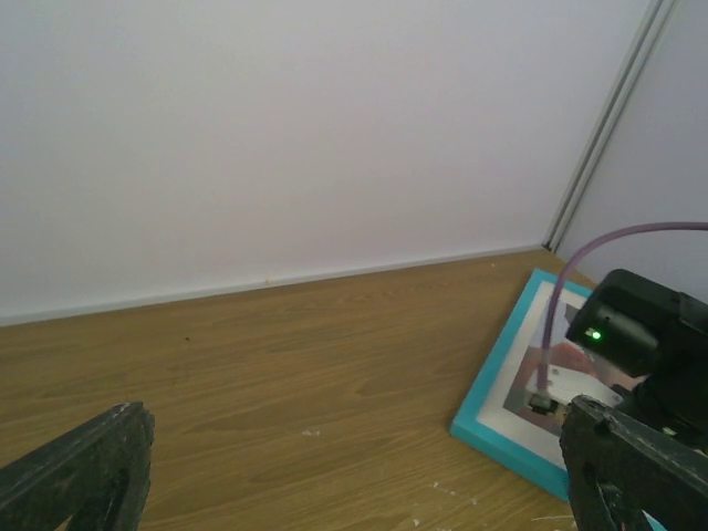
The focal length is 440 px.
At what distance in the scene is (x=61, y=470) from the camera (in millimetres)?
66

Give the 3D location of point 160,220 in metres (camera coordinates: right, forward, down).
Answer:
(-0.247, 0.559, -0.064)

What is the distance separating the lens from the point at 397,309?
0.661m

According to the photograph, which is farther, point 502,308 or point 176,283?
point 502,308

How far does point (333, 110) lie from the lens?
0.575 m

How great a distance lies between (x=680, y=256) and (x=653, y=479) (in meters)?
0.847

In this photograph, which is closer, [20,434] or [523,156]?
[20,434]

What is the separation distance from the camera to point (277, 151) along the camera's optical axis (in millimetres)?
573

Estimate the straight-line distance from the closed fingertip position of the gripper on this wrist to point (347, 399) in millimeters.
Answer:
422

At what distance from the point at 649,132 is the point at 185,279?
818mm

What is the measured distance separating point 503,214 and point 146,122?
0.645 metres

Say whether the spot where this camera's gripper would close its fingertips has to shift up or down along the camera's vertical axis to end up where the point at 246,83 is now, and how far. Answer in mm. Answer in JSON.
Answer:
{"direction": "up", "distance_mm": 254}

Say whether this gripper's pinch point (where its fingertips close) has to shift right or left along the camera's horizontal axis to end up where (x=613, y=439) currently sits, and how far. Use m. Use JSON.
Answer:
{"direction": "right", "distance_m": 0.045}

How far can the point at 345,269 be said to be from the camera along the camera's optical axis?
743mm

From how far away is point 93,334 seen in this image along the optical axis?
528 millimetres

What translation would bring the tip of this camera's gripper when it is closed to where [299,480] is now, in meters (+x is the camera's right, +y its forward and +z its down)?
(-0.052, 0.318, 0.167)

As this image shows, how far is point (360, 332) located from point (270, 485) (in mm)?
246

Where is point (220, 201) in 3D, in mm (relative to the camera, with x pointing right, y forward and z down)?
(-176, 579, -91)

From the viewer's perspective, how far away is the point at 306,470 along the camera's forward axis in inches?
16.65

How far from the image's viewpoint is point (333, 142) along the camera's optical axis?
0.602m

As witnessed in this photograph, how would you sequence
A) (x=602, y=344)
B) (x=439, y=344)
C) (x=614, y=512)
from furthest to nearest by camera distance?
1. (x=439, y=344)
2. (x=602, y=344)
3. (x=614, y=512)

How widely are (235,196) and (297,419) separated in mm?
302

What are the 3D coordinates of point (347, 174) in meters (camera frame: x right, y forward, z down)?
(-0.007, 0.642, -0.142)

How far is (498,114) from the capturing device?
27.64 inches

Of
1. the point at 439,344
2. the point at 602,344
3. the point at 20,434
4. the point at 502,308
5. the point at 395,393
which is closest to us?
the point at 602,344

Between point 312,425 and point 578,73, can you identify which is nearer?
point 312,425

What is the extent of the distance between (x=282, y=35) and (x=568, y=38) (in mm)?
468
